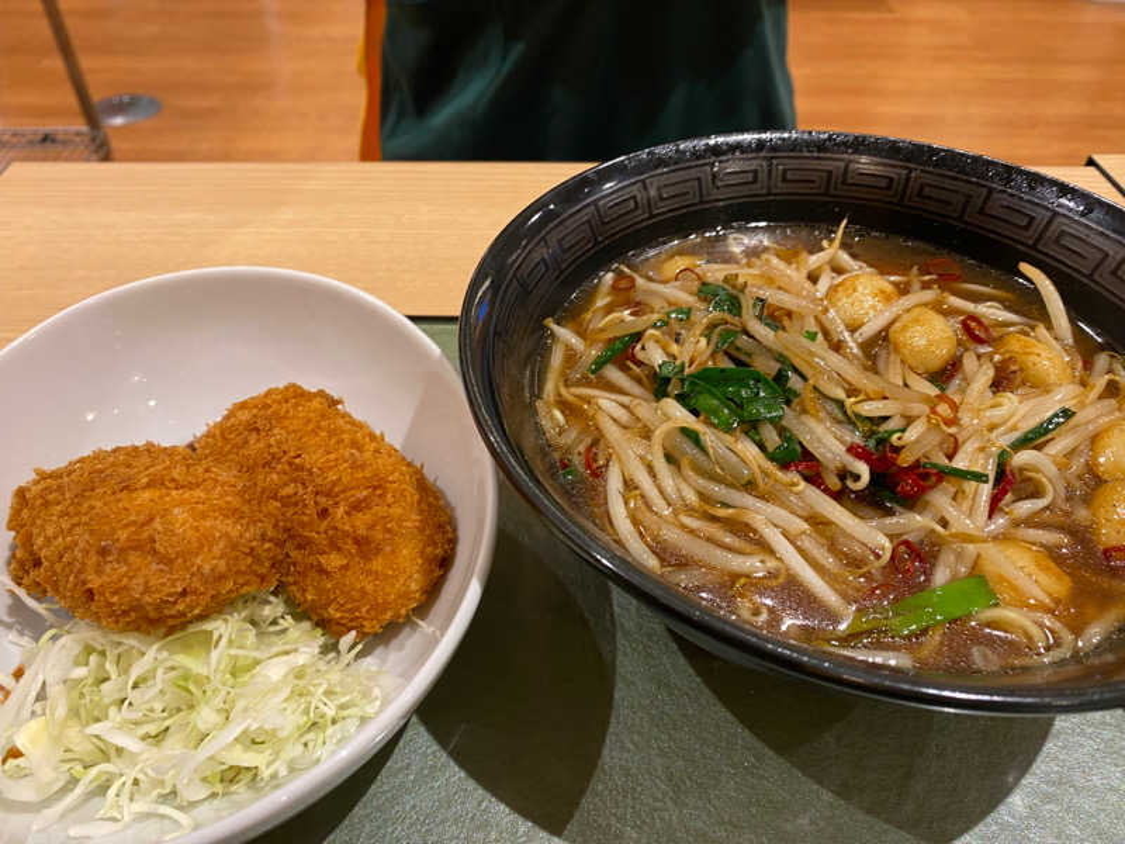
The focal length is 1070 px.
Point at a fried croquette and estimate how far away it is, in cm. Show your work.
Location: (139, 539)
Edges: (7, 525), (277, 545)
Size in pixels = √((277 − 7)² + (545 − 525)²) = 271 px
Actual size ≈ 8.2 cm
Depth = focal length × actual size ÷ size in pixels = 1070 × 8.2 ÷ 271 = 32.4 cm
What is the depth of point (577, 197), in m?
0.363
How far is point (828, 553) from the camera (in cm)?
31.9
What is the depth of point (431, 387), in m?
0.386
